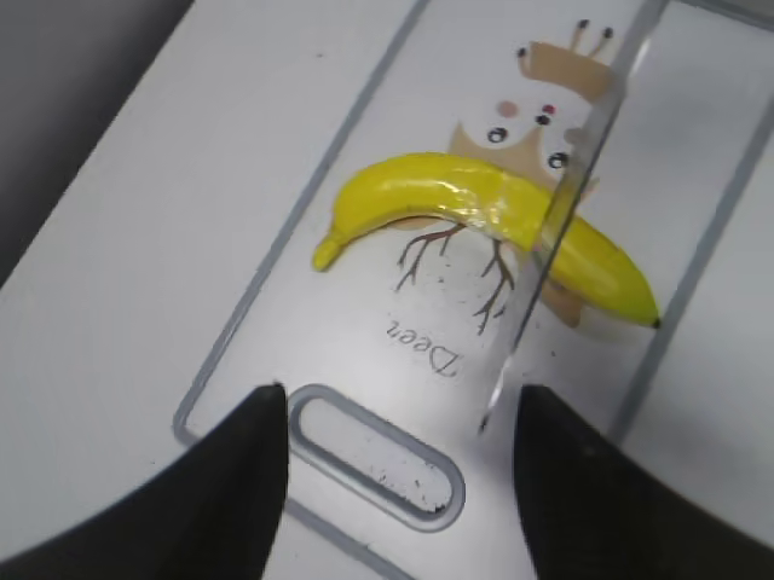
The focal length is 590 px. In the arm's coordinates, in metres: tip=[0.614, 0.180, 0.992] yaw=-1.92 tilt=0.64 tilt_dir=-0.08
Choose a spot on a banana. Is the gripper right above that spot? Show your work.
Banana: pixel (468, 192)
Spot straight below the gripper: (470, 430)
Offset right in the image ≈ 0.005 m
Offset up in the image ≈ 0.122 m
Image right, in the arm's axes = (cos(yaw), sin(yaw)) = (cos(-1.92), sin(-1.92)) = (-0.342, -0.940)
Image up, in the arm's axes = (-sin(yaw), cos(yaw)) = (0.940, -0.342)
Move = offset right × image right + offset up × image up = 0.005 × (-0.342, -0.940) + 0.122 × (0.940, -0.342) = (0.113, -0.046) m
Goal = tip + move = (0.614, 0.180) + (0.113, -0.046) = (0.727, 0.134) m
Distance to move = √(0.113² + (-0.046)²) = 0.122 m
Lined up (within 0.02 m)? 0.122 ≥ 0.02, so no
